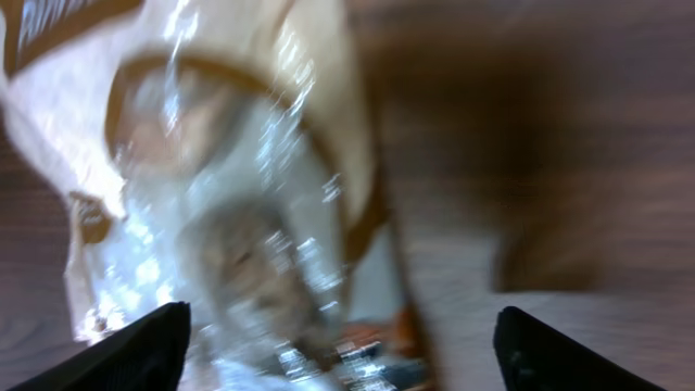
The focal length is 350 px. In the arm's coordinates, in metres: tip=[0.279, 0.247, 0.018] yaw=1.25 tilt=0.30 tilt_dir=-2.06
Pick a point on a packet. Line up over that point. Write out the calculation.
Packet: at (187, 124)
Where the gripper would land: (367, 269)
Offset right in the picture ≈ -0.065 m
Offset up in the picture ≈ 0.046 m
Picture right, in the arm's axes = (cos(yaw), sin(yaw)) = (cos(1.25), sin(1.25)) = (0.315, 0.949)
Picture up, in the arm's axes = (-sin(yaw), cos(yaw)) = (-0.949, 0.315)
Move = offset right × picture right + offset up × picture up = -0.065 × (0.315, 0.949) + 0.046 × (-0.949, 0.315) = (-0.064, -0.047) m
Goal = tip + move = (0.279, 0.247) + (-0.064, -0.047) = (0.215, 0.200) m
Distance to move = √((-0.064)² + (-0.047)²) = 0.079 m
Lined up already (within 0.02 m)? 0.079 ≥ 0.02, so no
